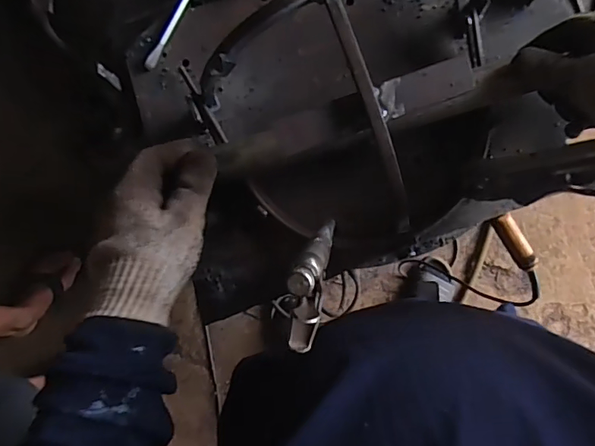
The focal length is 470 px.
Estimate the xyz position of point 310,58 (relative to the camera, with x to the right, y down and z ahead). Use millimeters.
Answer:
(13, -149, 433)

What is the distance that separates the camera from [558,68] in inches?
13.41

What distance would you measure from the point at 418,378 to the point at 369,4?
34.6 cm

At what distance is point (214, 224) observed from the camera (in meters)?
0.43

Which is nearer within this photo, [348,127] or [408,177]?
[348,127]

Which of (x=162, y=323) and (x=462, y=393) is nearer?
(x=462, y=393)

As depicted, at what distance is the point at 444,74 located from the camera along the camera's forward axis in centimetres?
32.7

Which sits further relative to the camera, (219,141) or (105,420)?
(219,141)

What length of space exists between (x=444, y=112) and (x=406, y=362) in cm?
21.3

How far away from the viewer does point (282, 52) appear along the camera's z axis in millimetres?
438

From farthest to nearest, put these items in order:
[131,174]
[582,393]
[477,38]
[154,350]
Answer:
[477,38]
[131,174]
[154,350]
[582,393]

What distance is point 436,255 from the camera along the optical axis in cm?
120.9

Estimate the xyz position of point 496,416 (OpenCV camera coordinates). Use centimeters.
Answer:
(9.5, 9.3, 21.9)

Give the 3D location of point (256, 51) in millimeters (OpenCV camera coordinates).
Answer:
(-37, -156, 442)

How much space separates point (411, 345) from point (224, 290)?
19.8cm

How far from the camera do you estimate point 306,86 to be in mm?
435

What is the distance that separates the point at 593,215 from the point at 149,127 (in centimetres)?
119.7

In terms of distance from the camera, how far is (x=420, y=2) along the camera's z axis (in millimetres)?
436

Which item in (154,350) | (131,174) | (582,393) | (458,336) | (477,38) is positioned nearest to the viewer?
(582,393)

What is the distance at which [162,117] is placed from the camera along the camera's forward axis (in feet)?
1.46

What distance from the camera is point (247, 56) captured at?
0.44 meters

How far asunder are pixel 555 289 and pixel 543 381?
3.630 feet

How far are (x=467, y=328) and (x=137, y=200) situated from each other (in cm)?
24.0
